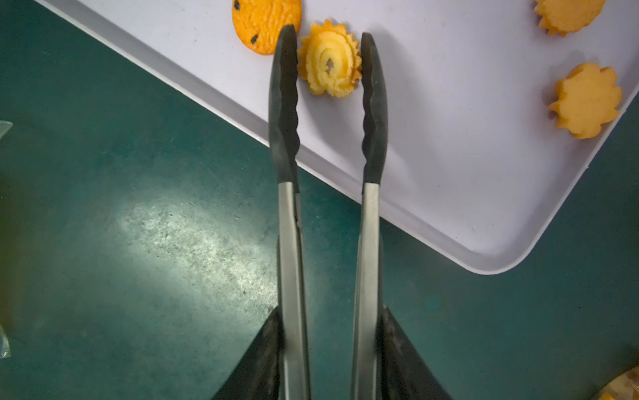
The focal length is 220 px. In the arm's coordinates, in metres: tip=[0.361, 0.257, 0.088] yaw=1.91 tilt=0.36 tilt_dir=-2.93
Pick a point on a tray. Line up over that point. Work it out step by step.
Tray: pixel (450, 174)
Going straight down, the gripper lands at: (324, 257)
Error right in the image ≈ 0.090 m
Error up in the image ≈ 0.059 m
Image right, in the arm's axes = (cos(yaw), sin(yaw)) = (cos(1.91), sin(1.91)) = (-0.333, 0.943)
Image up, in the arm's axes = (-sin(yaw), cos(yaw)) = (-0.943, -0.333)
Move = error right · image right + error up · image up = 0.090 · (-0.333, 0.943) + 0.059 · (-0.943, -0.333) = (-0.086, 0.065) m
Goal = tip + move = (0.361, 0.257) + (-0.086, 0.065) = (0.275, 0.322) m
Length of the move = √((-0.086)² + 0.065²) = 0.108 m
Lined up before moving (within 0.02 m)? 0.108 ≥ 0.02, so no
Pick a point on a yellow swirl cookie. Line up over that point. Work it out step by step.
Yellow swirl cookie: pixel (330, 62)
Going straight down, the gripper lands at: (324, 257)
Error right in the image ≈ 0.002 m
Error up in the image ≈ 0.121 m
Image right, in the arm's axes = (cos(yaw), sin(yaw)) = (cos(1.91), sin(1.91)) = (-0.333, 0.943)
Image up, in the arm's axes = (-sin(yaw), cos(yaw)) = (-0.943, -0.333)
Move = error right · image right + error up · image up = 0.002 · (-0.333, 0.943) + 0.121 · (-0.943, -0.333) = (-0.115, -0.038) m
Goal = tip + move = (0.361, 0.257) + (-0.115, -0.038) = (0.246, 0.219) m
Length of the move = √((-0.115)² + (-0.038)²) = 0.121 m
Lined up before moving (within 0.02 m)? 0.121 ≥ 0.02, so no
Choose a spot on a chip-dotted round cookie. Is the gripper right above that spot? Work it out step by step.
Chip-dotted round cookie: pixel (263, 20)
Going straight down, the gripper lands at: (324, 257)
Error right in the image ≈ -0.038 m
Error up in the image ≈ 0.143 m
Image right, in the arm's axes = (cos(yaw), sin(yaw)) = (cos(1.91), sin(1.91)) = (-0.333, 0.943)
Image up, in the arm's axes = (-sin(yaw), cos(yaw)) = (-0.943, -0.333)
Move = error right · image right + error up · image up = -0.038 · (-0.333, 0.943) + 0.143 · (-0.943, -0.333) = (-0.122, -0.083) m
Goal = tip + move = (0.361, 0.257) + (-0.122, -0.083) = (0.239, 0.174) m
Length of the move = √((-0.122)² + (-0.083)²) = 0.148 m
Lined up (within 0.02 m)? 0.148 ≥ 0.02, so no
